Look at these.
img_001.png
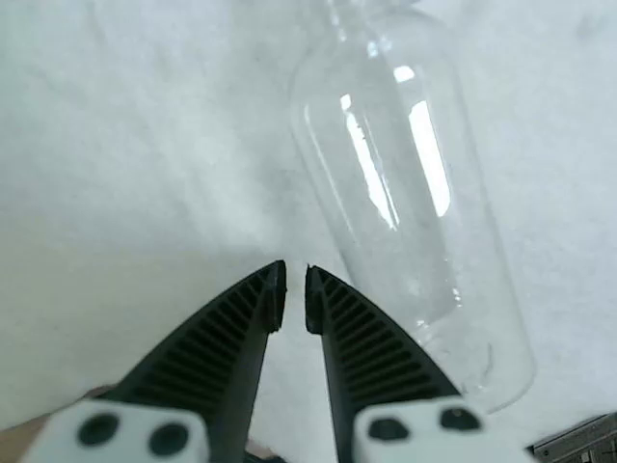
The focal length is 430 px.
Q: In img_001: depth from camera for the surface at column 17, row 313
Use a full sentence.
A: From the lens, the surface at column 17, row 313 is about 13.3 cm away.
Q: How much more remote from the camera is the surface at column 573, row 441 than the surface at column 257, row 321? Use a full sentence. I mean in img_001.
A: The surface at column 573, row 441 is farther from the camera than the surface at column 257, row 321 by 6.9 cm.
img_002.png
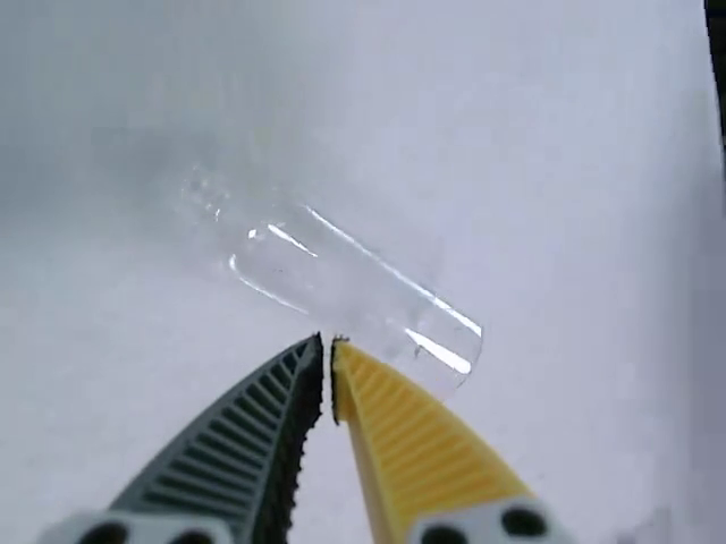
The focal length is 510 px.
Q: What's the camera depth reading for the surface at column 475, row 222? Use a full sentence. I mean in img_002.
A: The depth of the surface at column 475, row 222 is 24.6 cm.
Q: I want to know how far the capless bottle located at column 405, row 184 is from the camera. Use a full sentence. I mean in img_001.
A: From where the picture was taken, the capless bottle located at column 405, row 184 is about 14.5 cm away.
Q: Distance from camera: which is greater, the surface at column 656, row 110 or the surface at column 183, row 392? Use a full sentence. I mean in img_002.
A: In terms of distance to the camera, between the surface at column 656, row 110 and the surface at column 183, row 392 the larger belongs to the surface at column 656, row 110.
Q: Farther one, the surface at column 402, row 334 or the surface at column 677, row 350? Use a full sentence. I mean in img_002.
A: Of the surface at column 402, row 334 and the surface at column 677, row 350, the more distant from the viewpoint is the surface at column 677, row 350.
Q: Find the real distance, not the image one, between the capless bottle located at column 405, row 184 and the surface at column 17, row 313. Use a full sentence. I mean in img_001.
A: In the real scene, the capless bottle located at column 405, row 184 and the surface at column 17, row 313 are separated by 12.8 cm, point to point.
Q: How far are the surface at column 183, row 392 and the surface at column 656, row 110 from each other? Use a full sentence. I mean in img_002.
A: The actual distance between the surface at column 183, row 392 and the surface at column 656, row 110 is close to 31.4 cm.
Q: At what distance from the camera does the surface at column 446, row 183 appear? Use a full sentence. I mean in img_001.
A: Along the camera's viewing axis, the surface at column 446, row 183 is 14.8 cm out.
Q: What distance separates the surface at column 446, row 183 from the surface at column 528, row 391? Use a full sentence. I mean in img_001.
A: The real-world distance between the surface at column 446, row 183 and the surface at column 528, row 391 is approximately 9.3 cm.
